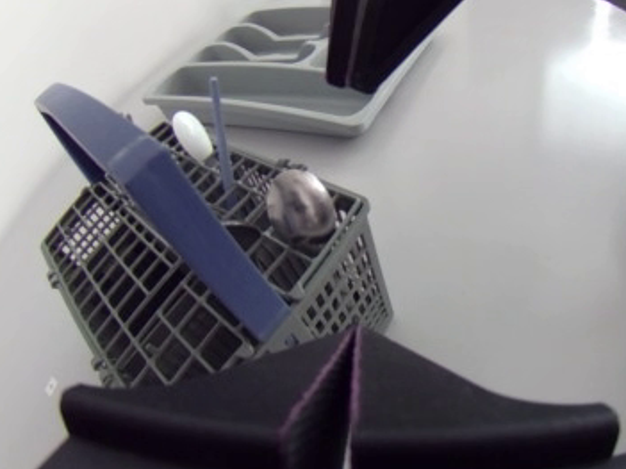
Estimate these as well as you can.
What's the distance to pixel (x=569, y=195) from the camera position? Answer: From the viewpoint of this photo, pixel (x=569, y=195) is 29.3 cm away.
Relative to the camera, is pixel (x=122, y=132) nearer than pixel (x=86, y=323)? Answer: Yes
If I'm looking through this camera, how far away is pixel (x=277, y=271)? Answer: The distance between the lens and pixel (x=277, y=271) is 18.5 cm.
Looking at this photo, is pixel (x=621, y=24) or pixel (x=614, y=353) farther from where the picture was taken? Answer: Of pixel (x=621, y=24) and pixel (x=614, y=353), the more remote from the camera is pixel (x=621, y=24).
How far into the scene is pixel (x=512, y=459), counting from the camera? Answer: The camera sees pixel (x=512, y=459) at a depth of 3.5 cm.
